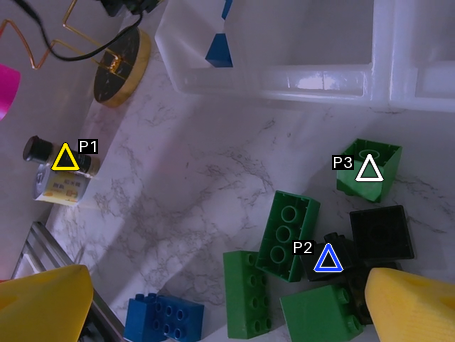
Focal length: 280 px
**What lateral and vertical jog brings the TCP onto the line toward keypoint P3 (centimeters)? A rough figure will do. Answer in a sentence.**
Adjust 9cm to the right and 0cm up.

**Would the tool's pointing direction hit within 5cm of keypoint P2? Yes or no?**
no

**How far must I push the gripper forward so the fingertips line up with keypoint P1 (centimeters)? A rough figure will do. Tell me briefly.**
35cm along the approach axis.

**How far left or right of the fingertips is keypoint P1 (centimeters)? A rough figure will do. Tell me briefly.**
Looks like 26cm to the left.

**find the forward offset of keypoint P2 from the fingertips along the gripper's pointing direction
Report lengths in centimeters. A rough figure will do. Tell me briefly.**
7cm along the approach axis.

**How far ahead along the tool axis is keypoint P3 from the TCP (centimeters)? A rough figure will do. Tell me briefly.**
About 10cm along the axis.

